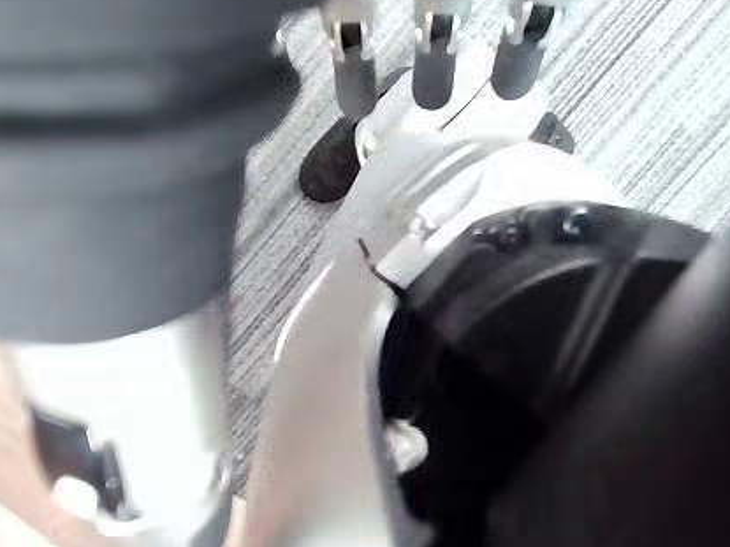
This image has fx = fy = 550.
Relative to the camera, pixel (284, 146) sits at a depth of 546 millimeters.
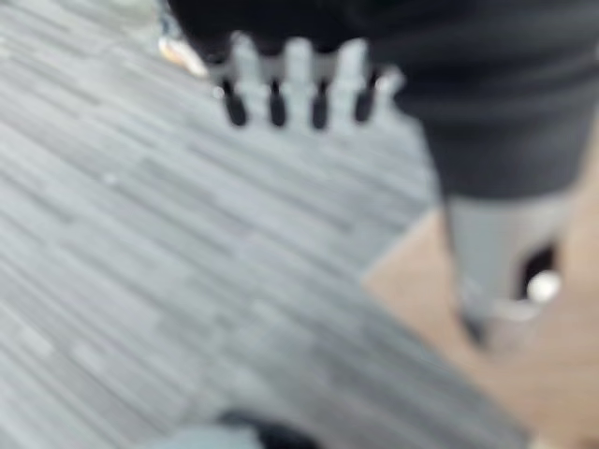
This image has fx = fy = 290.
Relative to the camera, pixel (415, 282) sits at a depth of 430 millimeters.
